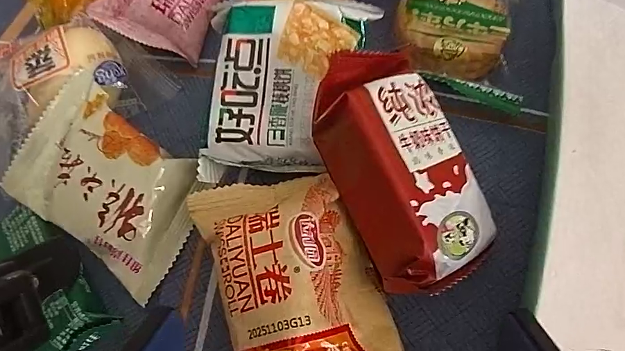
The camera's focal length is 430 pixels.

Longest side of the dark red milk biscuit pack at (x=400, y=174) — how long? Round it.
About 8 cm.

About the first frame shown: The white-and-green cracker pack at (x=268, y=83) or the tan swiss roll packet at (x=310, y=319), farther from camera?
The white-and-green cracker pack.

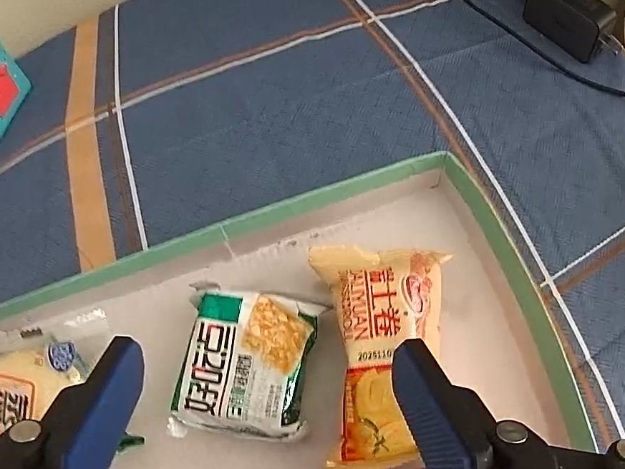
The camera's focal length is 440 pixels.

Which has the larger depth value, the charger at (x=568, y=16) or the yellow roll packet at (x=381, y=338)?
The charger.

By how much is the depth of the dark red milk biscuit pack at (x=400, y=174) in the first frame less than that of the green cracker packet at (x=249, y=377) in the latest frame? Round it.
6 cm.

